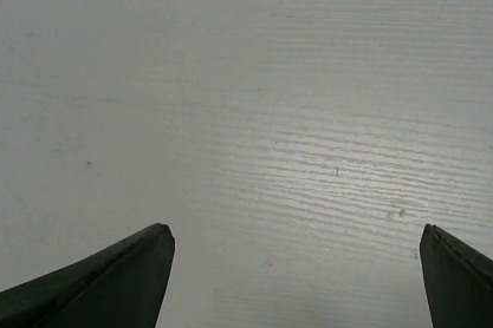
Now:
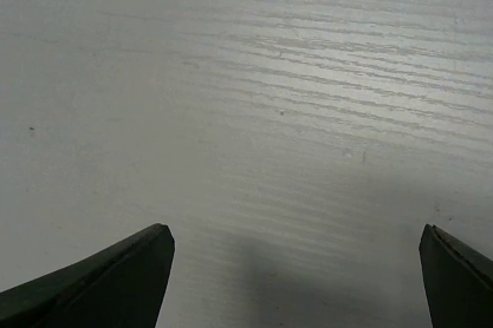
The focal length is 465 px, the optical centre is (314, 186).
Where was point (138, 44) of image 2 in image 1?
[172, 99]
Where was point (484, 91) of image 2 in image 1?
[420, 119]
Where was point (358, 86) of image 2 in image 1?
[331, 120]
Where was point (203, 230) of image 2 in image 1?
[215, 233]
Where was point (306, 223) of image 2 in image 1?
[294, 222]
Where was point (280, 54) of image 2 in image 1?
[275, 101]
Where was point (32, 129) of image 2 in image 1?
[87, 163]
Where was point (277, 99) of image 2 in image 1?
[272, 132]
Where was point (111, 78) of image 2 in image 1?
[150, 124]
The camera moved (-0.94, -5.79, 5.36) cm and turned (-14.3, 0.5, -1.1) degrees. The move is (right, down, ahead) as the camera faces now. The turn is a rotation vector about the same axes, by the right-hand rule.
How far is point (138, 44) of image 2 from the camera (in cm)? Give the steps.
In image 1: (172, 99)
Lens distortion: small
Corrected for the turn = (172, 99) rotated by (14.3, -0.5, 1.1) degrees = (158, -33)
Disparity in y = -33 − 44 = -77 px
Pixels from centre = -33 − 186 = -219 px
Depth = (focal length × move down − pixels from centre × move ahead) / disparity = (465 × (-5.79) − (-219) × 5.36) / (-77) = (-2692.35 − (-1173.84)) / (-77) = -1518.51 / (-77) = 19.7 cm
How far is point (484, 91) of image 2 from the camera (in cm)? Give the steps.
In image 1: (420, 119)
Lens distortion: small
Corrected for the turn = (420, 119) rotated by (14.3, -0.5, 1.1) degrees = (426, -4)
Disparity in y = -4 − 91 = -95 px
Pixels from centre = -4 − 186 = -190 px
Depth = (focal length × move down − pixels from centre × move ahead) / disparity = (465 × (-5.79) − (-190) × 5.36) / (-95) = (-2692.35 − (-1018.4)) / (-95) = -1673.95 / (-95) = 17.6 cm
